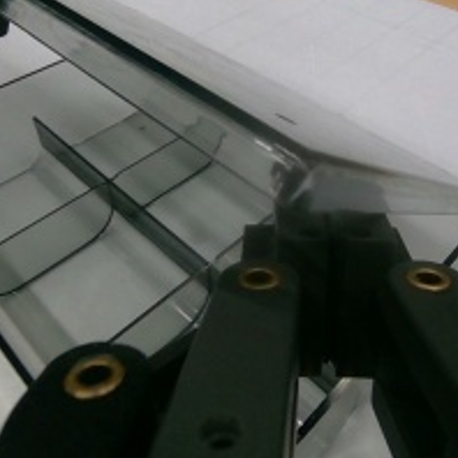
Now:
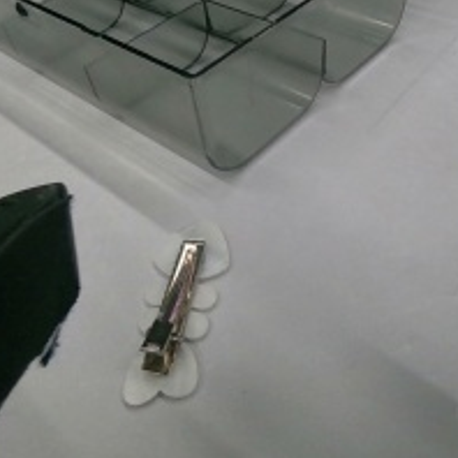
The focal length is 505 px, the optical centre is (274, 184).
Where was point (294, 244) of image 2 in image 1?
out of view
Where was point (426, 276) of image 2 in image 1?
out of view
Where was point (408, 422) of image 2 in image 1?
out of view
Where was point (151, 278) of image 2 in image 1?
out of view
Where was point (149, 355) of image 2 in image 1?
out of view
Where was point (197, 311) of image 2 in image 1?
out of view
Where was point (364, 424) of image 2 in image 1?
out of view
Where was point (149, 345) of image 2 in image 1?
out of view
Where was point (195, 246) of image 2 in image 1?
out of view
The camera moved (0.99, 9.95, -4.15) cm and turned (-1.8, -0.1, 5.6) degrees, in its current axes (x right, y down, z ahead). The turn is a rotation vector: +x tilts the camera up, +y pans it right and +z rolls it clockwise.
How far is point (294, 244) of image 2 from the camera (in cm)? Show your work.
In image 1: out of view, so can't triangulate
Depth by eye ~ 15.0 cm
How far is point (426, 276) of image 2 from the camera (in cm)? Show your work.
In image 1: out of view, so can't triangulate
Depth by eye ~ 13.8 cm
